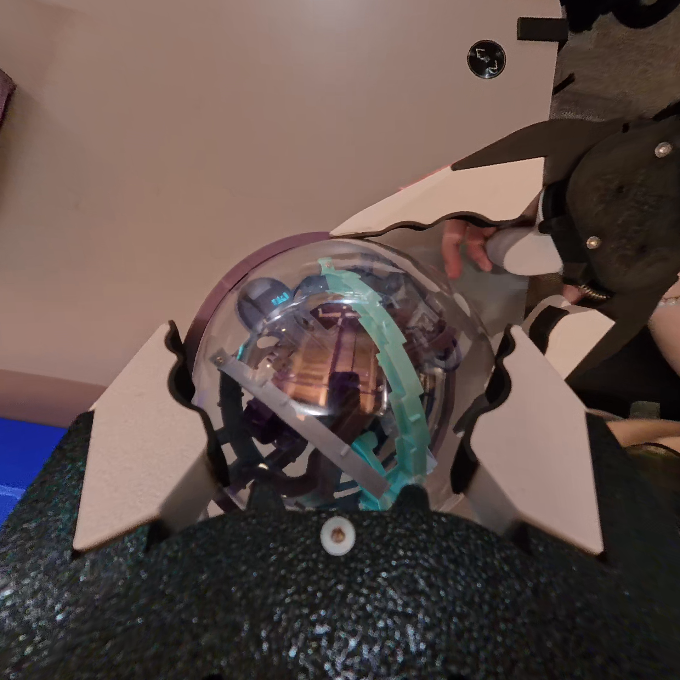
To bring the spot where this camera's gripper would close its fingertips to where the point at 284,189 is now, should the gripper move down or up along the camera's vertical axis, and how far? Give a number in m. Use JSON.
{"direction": "up", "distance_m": 0.116}

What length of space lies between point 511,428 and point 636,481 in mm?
25

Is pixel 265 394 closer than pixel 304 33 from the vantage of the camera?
Yes

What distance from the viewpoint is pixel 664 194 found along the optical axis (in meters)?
0.127

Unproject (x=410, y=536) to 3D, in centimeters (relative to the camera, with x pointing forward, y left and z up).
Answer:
(5.0, -1.2, -3.4)

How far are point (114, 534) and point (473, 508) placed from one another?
0.077 meters

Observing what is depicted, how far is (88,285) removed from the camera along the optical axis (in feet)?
0.788

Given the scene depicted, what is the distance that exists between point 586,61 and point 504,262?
1527 millimetres

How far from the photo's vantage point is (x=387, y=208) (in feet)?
0.461

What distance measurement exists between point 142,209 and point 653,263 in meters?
0.344

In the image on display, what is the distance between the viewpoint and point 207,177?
246 millimetres

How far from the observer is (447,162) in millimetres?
253

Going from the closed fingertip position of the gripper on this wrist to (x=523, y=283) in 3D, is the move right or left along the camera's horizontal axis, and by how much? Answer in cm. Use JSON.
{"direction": "right", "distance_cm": 16.2}

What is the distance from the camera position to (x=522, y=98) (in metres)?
0.257

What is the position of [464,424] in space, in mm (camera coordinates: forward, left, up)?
(129, -56, -38)

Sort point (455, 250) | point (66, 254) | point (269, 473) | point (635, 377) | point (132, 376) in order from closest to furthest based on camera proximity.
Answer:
point (132, 376) → point (269, 473) → point (455, 250) → point (66, 254) → point (635, 377)

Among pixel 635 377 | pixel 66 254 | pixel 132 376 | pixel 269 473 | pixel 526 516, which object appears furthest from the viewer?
pixel 635 377

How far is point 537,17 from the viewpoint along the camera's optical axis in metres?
0.257

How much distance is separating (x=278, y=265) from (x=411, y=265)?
6.1cm

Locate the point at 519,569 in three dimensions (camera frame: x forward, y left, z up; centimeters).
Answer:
(4.6, -2.9, -3.7)

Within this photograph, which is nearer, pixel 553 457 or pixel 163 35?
pixel 553 457

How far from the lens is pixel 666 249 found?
0.133 m

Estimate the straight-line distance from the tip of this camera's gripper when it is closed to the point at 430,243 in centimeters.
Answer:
14.5

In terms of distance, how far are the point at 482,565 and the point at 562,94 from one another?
5.128 feet

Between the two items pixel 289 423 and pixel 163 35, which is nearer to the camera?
pixel 289 423

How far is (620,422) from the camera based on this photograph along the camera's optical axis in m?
0.326

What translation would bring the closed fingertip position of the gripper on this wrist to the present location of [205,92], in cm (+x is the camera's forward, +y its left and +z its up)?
(9.5, 11.7, 20.1)
